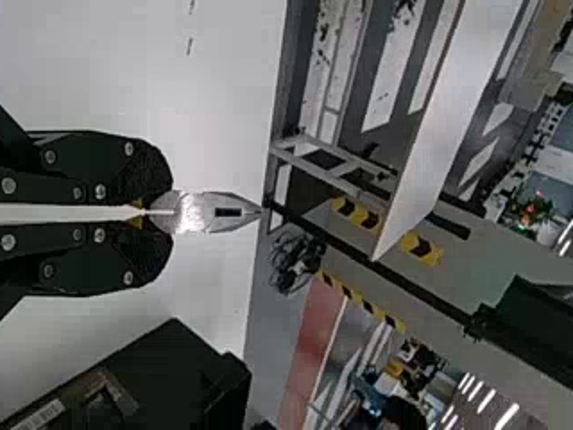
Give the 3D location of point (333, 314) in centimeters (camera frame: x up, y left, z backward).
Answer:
(-111.2, -53.3, -433.3)

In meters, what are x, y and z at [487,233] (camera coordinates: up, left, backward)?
(-0.126, -1.350, -2.554)

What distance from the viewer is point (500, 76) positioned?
503.3 cm

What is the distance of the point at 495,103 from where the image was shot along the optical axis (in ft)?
18.36

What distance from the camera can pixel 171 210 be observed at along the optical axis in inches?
7.45

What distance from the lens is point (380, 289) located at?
2.72 metres

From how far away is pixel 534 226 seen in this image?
31.216 ft

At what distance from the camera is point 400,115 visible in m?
2.93

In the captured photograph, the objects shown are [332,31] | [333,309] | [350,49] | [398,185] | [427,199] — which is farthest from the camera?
[333,309]

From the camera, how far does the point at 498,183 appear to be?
9.18m

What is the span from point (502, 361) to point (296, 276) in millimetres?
1390

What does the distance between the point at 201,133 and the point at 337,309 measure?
13.552 ft

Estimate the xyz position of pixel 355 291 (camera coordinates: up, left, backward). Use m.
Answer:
(-0.562, -0.509, -2.853)

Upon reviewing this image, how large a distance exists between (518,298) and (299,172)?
3.943ft

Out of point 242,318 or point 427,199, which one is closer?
point 242,318

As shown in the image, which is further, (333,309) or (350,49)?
(333,309)

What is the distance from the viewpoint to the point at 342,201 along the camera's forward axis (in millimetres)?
2740

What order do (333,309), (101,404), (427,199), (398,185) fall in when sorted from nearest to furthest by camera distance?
(101,404) → (398,185) → (427,199) → (333,309)

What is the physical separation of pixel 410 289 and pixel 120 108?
1.50 m

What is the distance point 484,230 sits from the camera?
101.48 inches

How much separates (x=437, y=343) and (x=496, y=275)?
58.9cm

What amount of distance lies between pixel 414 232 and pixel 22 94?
2.52m

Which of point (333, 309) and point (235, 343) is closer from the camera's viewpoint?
point (235, 343)
